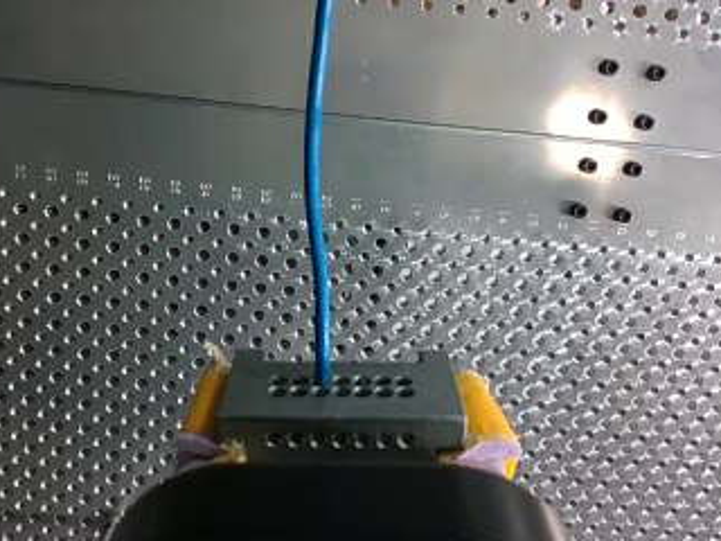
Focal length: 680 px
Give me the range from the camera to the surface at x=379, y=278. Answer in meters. 0.467 m
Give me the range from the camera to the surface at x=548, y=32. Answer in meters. 0.427 m
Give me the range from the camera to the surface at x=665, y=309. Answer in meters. 0.483 m
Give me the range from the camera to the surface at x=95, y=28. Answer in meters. 0.413 m
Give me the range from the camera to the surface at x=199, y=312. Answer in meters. 0.471 m
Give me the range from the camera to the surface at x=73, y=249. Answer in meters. 0.450 m
